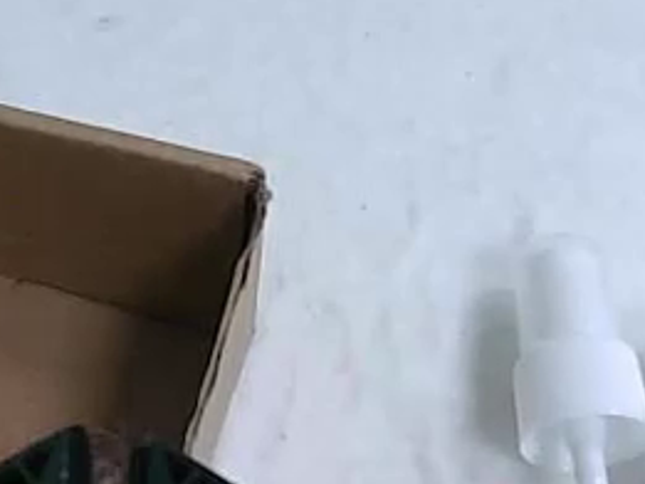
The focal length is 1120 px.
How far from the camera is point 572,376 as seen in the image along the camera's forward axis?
0.21 m

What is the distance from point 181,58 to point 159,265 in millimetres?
80

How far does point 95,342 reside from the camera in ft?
0.74

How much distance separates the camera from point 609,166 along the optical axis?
0.26 meters

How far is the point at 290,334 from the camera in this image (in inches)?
9.20

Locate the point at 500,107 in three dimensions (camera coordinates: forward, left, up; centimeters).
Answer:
(27.1, -3.9, 3.0)

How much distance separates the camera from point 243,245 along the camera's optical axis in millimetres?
195

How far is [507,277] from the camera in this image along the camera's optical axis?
0.24 meters

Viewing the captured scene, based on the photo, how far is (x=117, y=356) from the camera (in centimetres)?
22.5

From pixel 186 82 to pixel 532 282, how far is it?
95 millimetres

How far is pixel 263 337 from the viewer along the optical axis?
0.23 m

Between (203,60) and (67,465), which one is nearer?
(67,465)

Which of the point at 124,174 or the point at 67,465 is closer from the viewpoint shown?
the point at 67,465

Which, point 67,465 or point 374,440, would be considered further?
point 374,440

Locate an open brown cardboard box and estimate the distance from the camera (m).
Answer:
[65, 179], 0.199 m

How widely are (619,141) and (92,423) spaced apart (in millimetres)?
133

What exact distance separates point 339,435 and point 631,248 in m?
0.07

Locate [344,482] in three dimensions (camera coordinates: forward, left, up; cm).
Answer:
(21.6, -0.4, -4.6)
